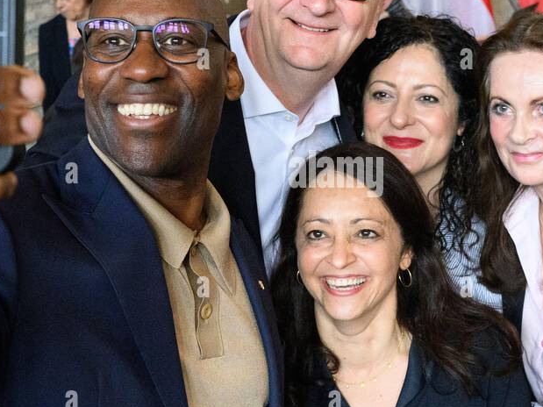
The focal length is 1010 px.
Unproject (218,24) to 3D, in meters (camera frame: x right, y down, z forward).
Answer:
(-0.09, -0.30, 1.72)

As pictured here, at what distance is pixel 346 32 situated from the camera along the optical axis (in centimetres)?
251

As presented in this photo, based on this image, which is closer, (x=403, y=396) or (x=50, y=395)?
(x=50, y=395)

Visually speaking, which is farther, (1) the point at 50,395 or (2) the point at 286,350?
(2) the point at 286,350

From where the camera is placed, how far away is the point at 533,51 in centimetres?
228

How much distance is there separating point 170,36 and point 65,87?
1009 mm

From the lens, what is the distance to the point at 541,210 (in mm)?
2385

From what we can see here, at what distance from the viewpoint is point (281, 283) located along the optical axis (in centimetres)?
226

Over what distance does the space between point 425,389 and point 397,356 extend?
0.32 ft

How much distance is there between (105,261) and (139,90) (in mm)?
281

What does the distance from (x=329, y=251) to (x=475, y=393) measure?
0.43 metres

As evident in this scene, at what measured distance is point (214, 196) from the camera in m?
1.84

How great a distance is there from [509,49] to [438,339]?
702 mm

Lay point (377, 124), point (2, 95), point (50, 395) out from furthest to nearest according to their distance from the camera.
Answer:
point (377, 124)
point (50, 395)
point (2, 95)

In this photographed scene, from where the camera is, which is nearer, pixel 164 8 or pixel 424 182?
pixel 164 8

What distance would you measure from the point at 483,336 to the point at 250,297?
2.21ft

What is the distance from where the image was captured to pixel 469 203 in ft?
8.26

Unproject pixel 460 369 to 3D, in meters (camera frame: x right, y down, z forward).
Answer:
(0.41, 0.36, 2.13)

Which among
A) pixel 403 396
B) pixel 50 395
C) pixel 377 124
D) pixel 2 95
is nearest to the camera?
pixel 2 95

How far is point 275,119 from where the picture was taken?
258cm

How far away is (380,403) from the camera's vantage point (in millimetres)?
2137

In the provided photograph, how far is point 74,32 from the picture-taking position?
18.0 ft

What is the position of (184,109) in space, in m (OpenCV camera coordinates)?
(-0.14, -0.15, 1.63)
